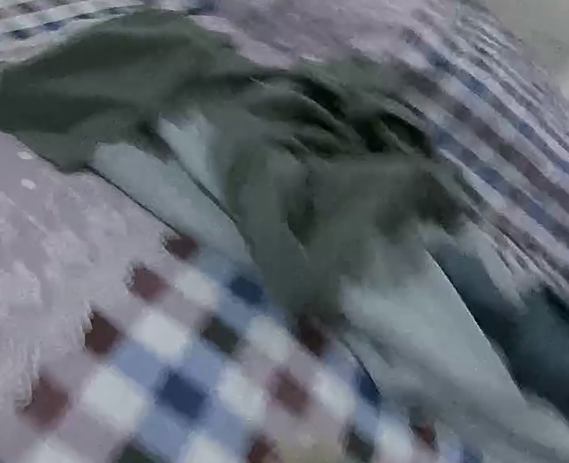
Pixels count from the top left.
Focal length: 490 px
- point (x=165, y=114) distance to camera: 13 in
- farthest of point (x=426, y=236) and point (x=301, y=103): point (x=426, y=236)
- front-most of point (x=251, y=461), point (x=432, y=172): point (x=251, y=461)
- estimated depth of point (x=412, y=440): 11 in
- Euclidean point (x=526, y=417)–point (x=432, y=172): 10 in
